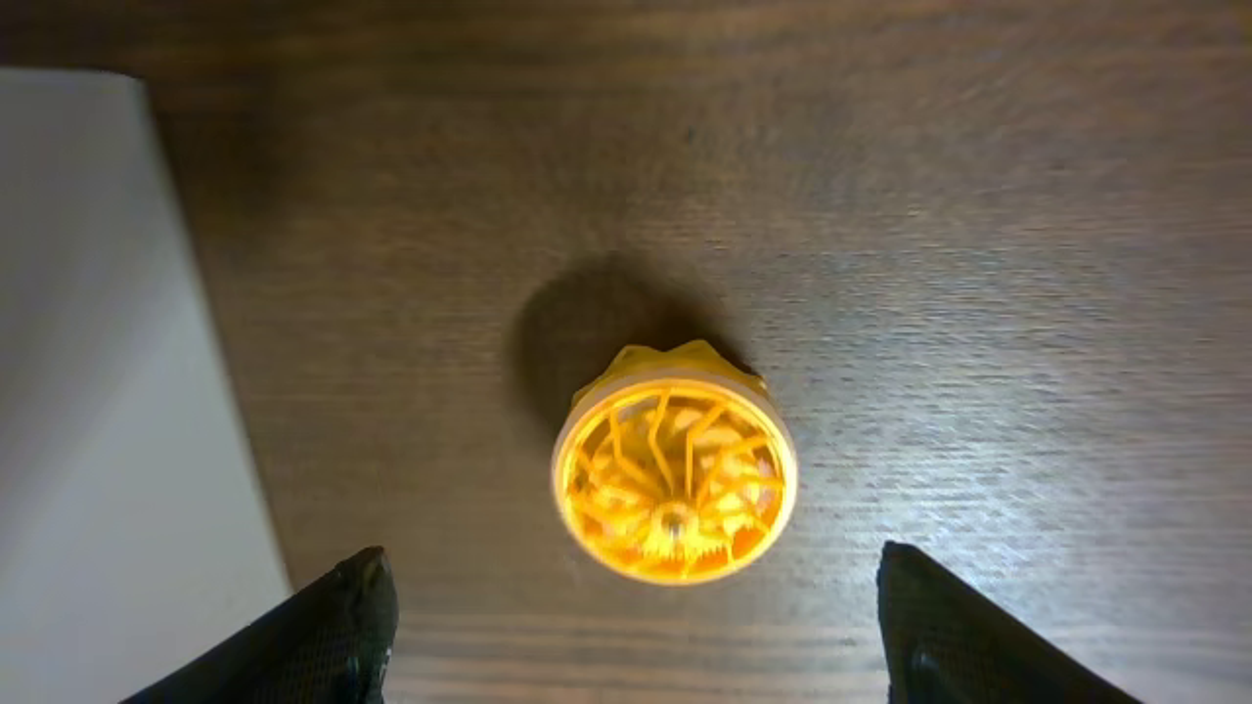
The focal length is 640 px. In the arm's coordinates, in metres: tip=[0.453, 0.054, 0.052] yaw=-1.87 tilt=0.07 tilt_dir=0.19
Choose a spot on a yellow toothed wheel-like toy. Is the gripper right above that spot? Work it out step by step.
Yellow toothed wheel-like toy: pixel (675, 450)
Spot straight below the gripper: (627, 453)
Offset right in the picture ≈ 0.010 m
Offset up in the picture ≈ 0.001 m
Picture right, in the arm's axes = (cos(yaw), sin(yaw)) = (cos(-1.87), sin(-1.87)) = (-0.295, -0.956)
Picture up, in the arm's axes = (-sin(yaw), cos(yaw)) = (0.956, -0.295)
Move = offset right × picture right + offset up × picture up = 0.010 × (-0.295, -0.956) + 0.001 × (0.956, -0.295) = (-0.002, -0.010) m
Target = tip + move = (0.453, 0.054) + (-0.002, -0.010) = (0.451, 0.044) m
Length of the move = √((-0.002)² + (-0.010)²) = 0.010 m
Lined up (within 0.02 m)? 0.010 < 0.02, so yes
